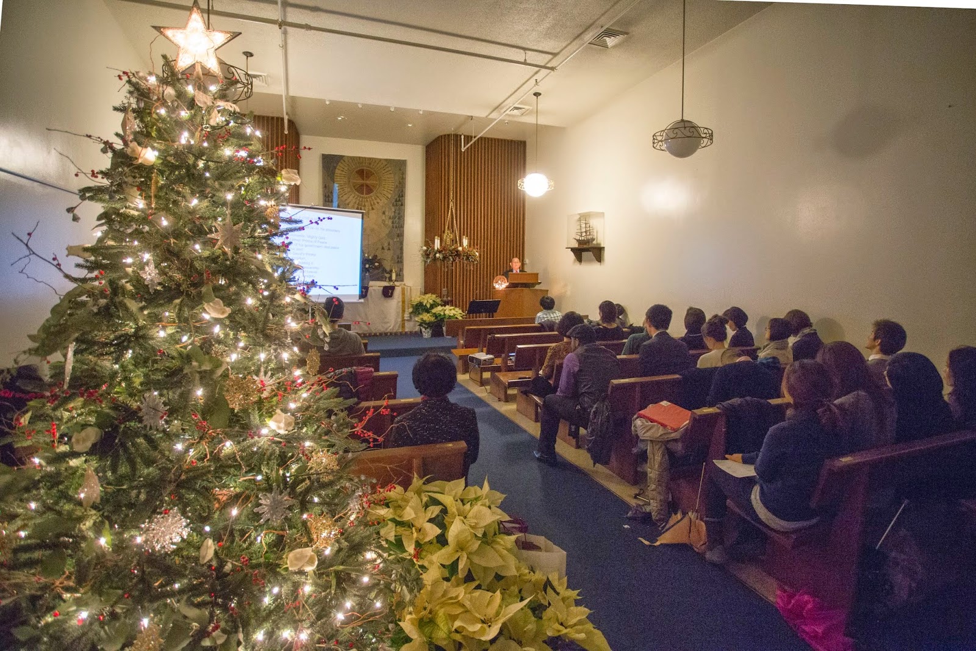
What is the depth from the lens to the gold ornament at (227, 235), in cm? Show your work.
Edges: (226, 217), (226, 253)
Actual size across the view ≈ 8.2 cm
Size in the image = 253 - 217 = 36 px
Focal length ≈ 510 px
Distance from the camera = focal length × actual size / size in the image = 510 × 8.2 / 36 = 116.2 cm
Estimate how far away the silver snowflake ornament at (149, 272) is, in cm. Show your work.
Edges: (150, 257), (151, 291)
Actual size across the view ≈ 7.4 cm
Size in the image = √((151 - 150)² + (291 - 257)²) = 34 px
Distance from the camera = focal length × actual size / size in the image = 510 × 7.4 / 34 = 111.0 cm
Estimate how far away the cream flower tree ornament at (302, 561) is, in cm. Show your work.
Edges: (286, 560), (318, 560)
Actual size across the view ≈ 6.5 cm
Size in the image = 318 - 286 = 32 px
Distance from the camera = focal length × actual size / size in the image = 510 × 6.5 / 32 = 103.6 cm
